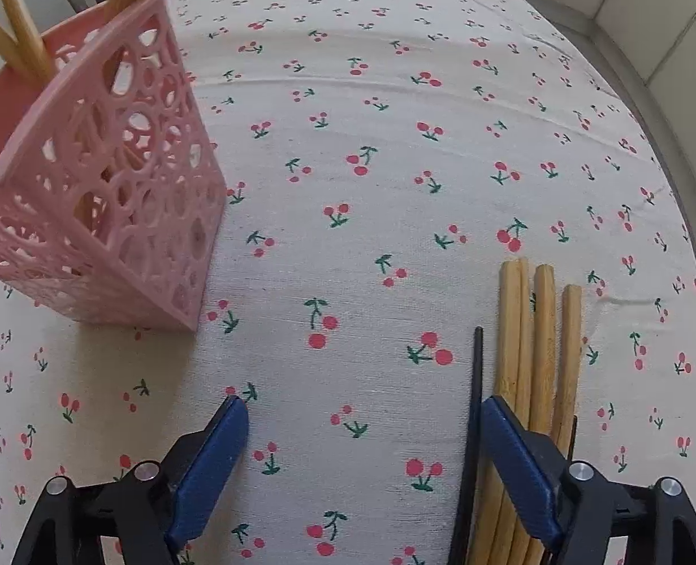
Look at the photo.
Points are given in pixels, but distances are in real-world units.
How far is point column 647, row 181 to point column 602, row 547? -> Looks like 23.1 cm.
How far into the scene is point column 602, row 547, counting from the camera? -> I'd estimate 3.9 cm.
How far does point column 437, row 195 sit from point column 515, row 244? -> Around 4.1 cm, point to point.
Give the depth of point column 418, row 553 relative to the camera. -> Its depth is about 9.5 cm.
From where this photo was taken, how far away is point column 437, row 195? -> Somewhere near 14.8 cm.
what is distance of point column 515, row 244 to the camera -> The depth is 14.0 cm.
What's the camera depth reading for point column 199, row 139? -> Maybe 11.0 cm.
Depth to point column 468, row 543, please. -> Roughly 9.5 cm from the viewpoint.
